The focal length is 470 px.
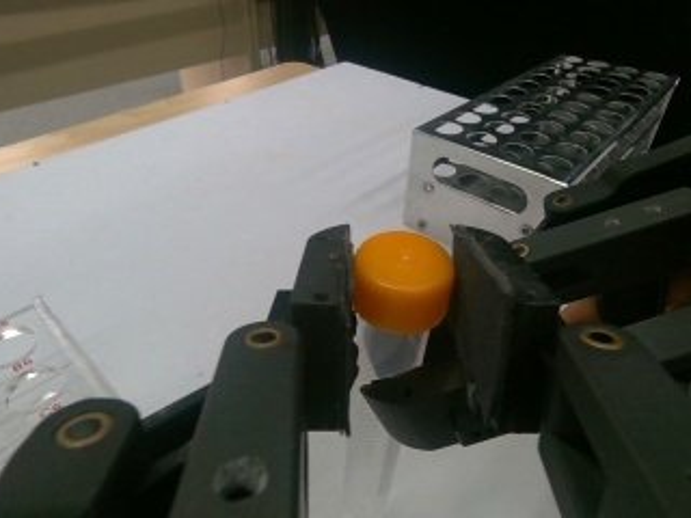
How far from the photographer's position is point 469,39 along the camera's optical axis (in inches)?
44.39

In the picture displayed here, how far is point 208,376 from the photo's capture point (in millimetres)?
237

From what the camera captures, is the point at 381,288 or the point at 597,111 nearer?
the point at 381,288

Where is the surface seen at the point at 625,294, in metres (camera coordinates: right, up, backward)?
(0.080, -0.010, -0.131)

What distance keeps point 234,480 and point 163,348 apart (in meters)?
0.222

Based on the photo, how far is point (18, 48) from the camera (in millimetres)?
1291

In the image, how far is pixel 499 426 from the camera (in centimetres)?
8.3

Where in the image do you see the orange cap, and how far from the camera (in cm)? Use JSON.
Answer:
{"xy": [404, 279], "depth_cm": 9.9}

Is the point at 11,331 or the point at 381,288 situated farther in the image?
the point at 11,331

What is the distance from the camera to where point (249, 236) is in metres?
0.328

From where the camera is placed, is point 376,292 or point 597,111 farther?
point 597,111

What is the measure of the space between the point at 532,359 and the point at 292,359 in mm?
40

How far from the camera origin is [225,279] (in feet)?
0.963

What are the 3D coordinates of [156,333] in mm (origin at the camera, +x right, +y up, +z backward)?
(-103, -41, -258)

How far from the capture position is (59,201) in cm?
35.8

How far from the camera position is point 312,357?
79mm

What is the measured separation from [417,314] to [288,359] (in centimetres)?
4.0

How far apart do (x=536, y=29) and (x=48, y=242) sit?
1.033 meters
